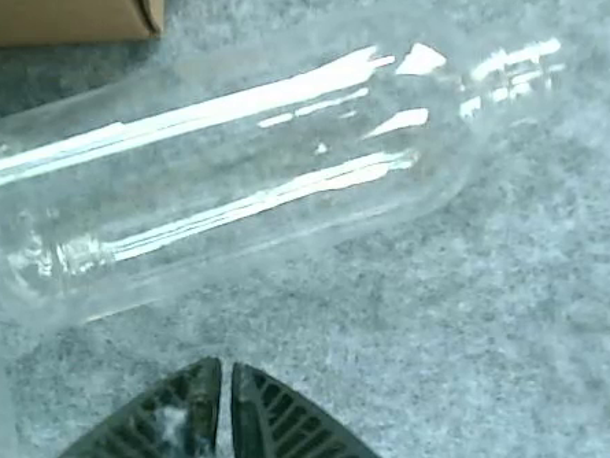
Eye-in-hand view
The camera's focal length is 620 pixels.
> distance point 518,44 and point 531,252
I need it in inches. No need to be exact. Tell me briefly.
Going straight from point 518,44 to point 531,252 covers 2 inches.
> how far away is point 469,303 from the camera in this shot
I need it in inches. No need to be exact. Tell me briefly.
From the lens, point 469,303 is about 5 inches away.
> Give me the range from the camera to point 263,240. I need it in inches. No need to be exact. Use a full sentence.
The estimated depth of point 263,240 from the camera is 5 inches.
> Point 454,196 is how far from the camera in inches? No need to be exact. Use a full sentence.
From where the picture was taken, point 454,196 is about 6 inches away.
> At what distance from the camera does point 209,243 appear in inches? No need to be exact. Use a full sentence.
Relative to the camera, point 209,243 sits at a depth of 5 inches.
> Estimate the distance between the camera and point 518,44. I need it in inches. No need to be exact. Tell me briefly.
Point 518,44 appears at a camera distance of 6 inches.
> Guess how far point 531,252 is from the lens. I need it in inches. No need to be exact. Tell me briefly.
The picture puts point 531,252 at a depth of 5 inches.
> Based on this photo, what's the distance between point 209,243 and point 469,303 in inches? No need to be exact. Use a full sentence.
The actual distance between point 209,243 and point 469,303 is close to 2 inches.
